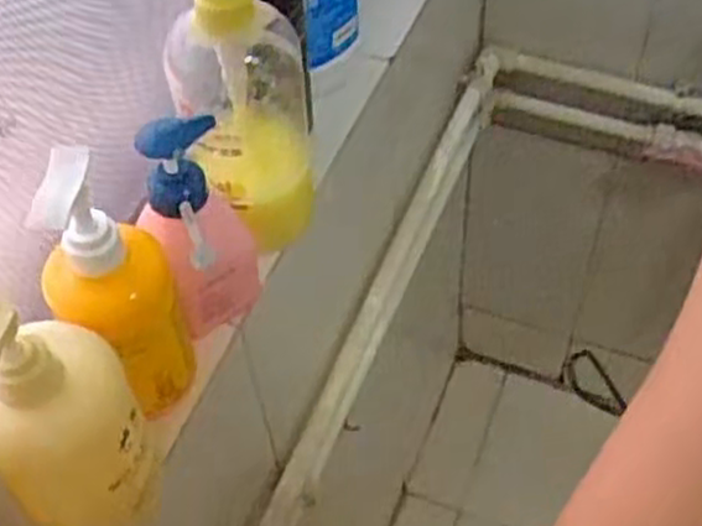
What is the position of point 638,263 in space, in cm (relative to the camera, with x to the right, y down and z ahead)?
(43.9, 0.0, 139.4)

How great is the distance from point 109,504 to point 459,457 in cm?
121.2

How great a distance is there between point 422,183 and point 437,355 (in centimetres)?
70.8

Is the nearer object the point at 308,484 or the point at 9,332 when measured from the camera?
the point at 9,332

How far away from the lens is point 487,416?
1703mm

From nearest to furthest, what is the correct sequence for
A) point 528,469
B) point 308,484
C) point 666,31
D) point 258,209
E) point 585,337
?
1. point 258,209
2. point 308,484
3. point 666,31
4. point 585,337
5. point 528,469

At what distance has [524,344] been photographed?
1.73 metres

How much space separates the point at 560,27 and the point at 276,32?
0.69m

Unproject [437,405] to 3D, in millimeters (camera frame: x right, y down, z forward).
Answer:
(159, 261, 1690)

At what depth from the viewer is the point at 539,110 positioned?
1220 millimetres

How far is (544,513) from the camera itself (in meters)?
1.66

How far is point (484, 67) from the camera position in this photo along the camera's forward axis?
1165 millimetres

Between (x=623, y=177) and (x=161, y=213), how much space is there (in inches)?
32.71

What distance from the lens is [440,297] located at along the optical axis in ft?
5.32

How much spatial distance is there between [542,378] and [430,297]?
30.9cm

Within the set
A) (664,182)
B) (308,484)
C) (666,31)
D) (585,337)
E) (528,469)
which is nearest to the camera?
(308,484)

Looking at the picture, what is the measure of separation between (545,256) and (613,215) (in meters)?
0.33

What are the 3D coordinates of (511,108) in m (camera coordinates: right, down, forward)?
(0.212, -0.204, 1.204)

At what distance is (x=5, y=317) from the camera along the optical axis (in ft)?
1.43

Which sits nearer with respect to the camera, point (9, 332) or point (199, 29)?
point (9, 332)

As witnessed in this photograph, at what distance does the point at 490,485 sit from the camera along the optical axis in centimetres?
165.8

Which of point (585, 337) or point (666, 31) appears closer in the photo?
point (666, 31)

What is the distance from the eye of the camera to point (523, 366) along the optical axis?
176.0cm
